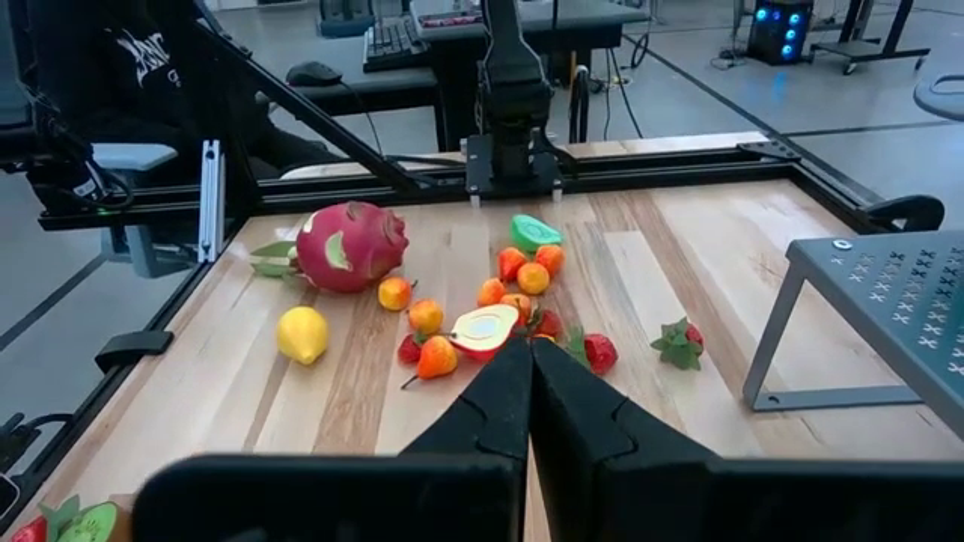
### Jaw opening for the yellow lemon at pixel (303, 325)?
42 millimeters

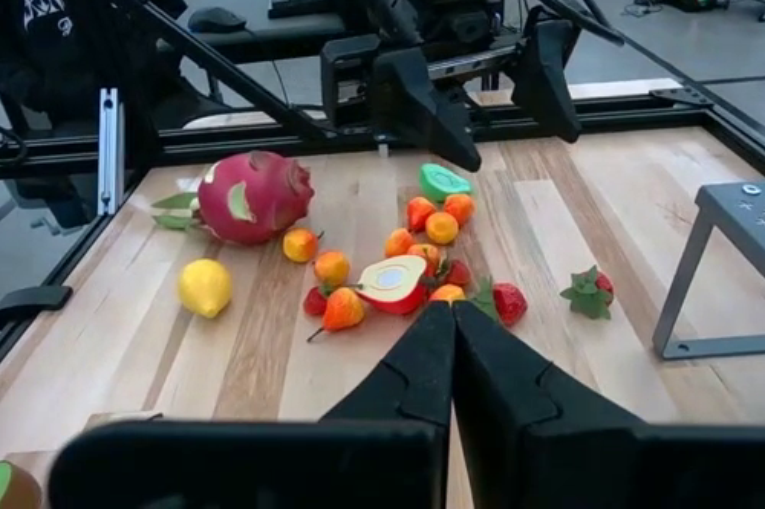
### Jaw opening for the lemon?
41 millimeters

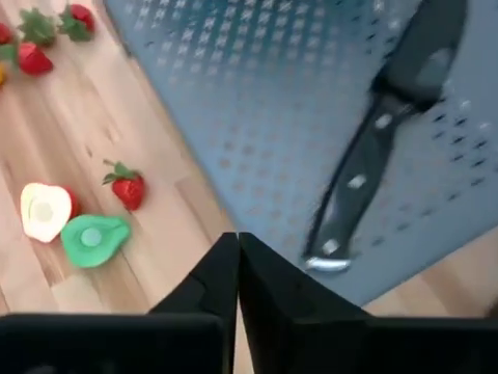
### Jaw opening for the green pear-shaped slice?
55 millimeters

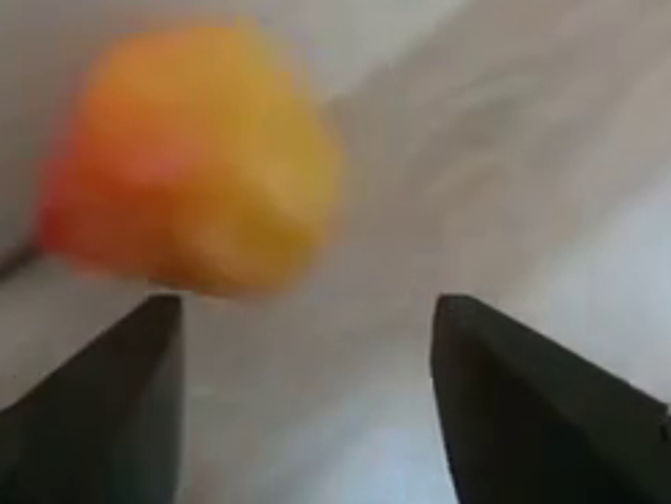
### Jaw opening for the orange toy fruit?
34 millimeters

